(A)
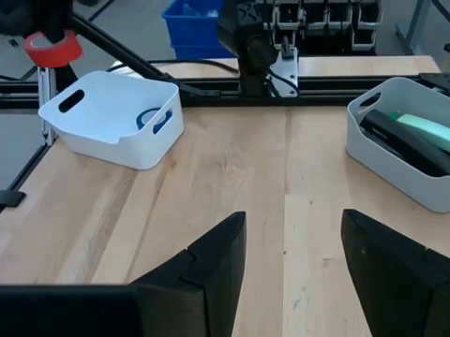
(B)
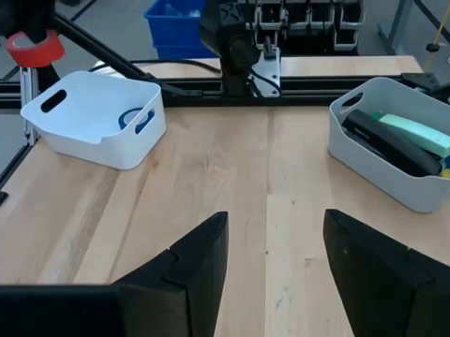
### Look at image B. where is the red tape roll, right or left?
left

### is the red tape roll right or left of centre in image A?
left

